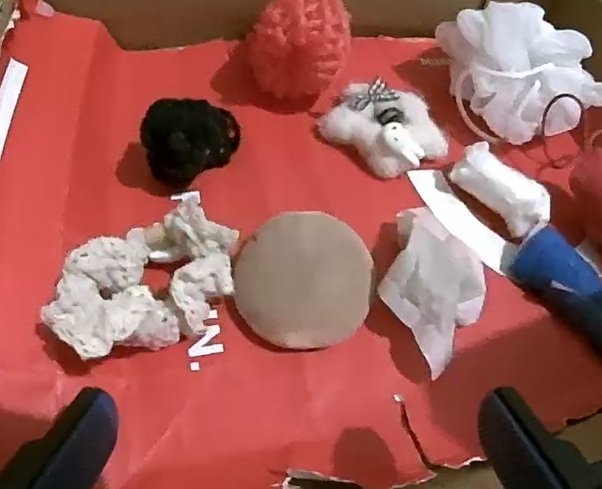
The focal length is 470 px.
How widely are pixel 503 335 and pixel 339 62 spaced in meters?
0.143

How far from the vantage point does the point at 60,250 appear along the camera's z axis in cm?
15.5

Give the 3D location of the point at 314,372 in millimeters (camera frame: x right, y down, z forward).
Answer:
(5, 45, 160)

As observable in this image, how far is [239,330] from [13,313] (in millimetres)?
82

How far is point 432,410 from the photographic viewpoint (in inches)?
6.04

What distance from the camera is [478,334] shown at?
17.6 centimetres

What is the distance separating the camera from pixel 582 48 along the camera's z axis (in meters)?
0.213

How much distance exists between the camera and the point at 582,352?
17.6cm

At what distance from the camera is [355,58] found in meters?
0.270

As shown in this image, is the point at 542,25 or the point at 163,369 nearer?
the point at 163,369

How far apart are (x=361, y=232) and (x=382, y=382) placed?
0.065 metres

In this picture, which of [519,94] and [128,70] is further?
[128,70]

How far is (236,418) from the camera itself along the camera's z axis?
0.148 metres

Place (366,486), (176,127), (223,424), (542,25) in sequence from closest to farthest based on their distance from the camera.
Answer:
(366,486) → (223,424) → (176,127) → (542,25)

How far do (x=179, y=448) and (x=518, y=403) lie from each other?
0.349 feet

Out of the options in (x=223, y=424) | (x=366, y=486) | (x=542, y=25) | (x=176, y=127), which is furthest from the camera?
(x=542, y=25)

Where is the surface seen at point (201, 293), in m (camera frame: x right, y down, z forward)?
(-0.034, 0.016, 0.153)

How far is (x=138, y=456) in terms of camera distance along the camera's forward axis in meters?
0.136

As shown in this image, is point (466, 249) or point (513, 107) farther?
point (513, 107)

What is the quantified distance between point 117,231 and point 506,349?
0.167 meters

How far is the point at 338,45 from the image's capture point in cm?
20.3

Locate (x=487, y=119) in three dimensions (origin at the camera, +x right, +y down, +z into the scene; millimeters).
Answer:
(98, -67, 226)
